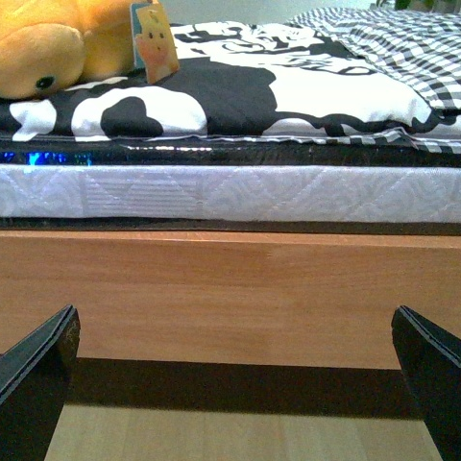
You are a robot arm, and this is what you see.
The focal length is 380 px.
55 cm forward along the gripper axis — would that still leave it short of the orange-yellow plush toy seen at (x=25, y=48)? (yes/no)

No

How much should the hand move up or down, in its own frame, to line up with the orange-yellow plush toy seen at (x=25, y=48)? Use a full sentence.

For the arm to point straight at the orange-yellow plush toy seen at (x=25, y=48), its up/down shift in the gripper frame is 4.5 cm up.

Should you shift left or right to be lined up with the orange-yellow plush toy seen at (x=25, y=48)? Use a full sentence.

From the hand's current position, the orange-yellow plush toy seen at (x=25, y=48) is to the left.

